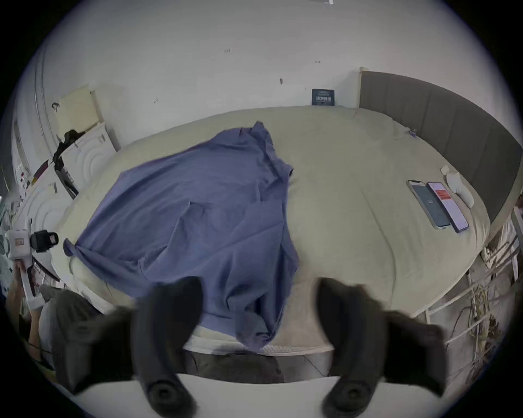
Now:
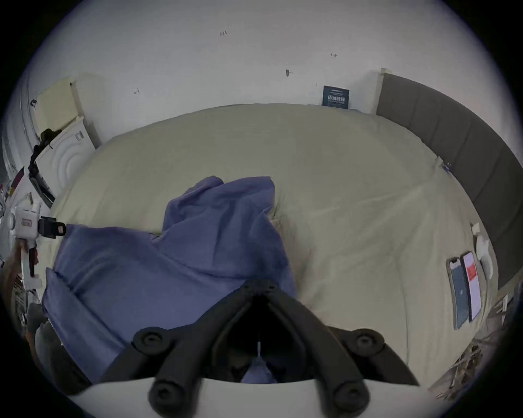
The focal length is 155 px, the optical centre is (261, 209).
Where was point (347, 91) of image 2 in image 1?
[333, 91]
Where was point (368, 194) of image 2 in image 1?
[330, 144]
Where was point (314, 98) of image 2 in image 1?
[305, 100]
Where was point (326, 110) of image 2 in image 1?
[314, 108]
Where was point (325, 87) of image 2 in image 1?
[313, 90]
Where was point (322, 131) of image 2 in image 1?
[305, 119]
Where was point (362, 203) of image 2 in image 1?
[325, 147]
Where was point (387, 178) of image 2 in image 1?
[349, 138]
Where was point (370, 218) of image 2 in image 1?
[330, 153]
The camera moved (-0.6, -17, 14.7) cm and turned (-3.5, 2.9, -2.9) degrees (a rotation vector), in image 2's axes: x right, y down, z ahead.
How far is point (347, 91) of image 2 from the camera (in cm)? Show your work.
In image 1: (333, 91)
Lens distortion: too large to triangulate
Estimated depth ≈ 68.6 cm
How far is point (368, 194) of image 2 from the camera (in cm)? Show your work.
In image 1: (330, 144)
Lens distortion: too large to triangulate
Estimated depth ≈ 23.4 cm
